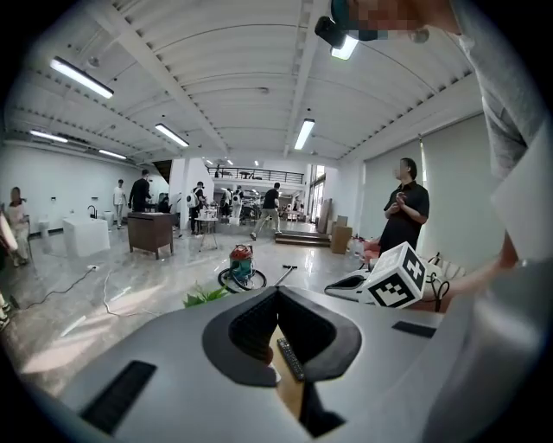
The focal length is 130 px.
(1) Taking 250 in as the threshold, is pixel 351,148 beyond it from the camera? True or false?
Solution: false
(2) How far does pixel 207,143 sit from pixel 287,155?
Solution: Around 251.9 cm.
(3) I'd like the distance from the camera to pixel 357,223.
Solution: The depth is 318.4 cm.
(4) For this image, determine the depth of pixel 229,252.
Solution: The camera is 266.4 cm from pixel 229,252.
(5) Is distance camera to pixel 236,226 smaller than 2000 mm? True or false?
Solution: false
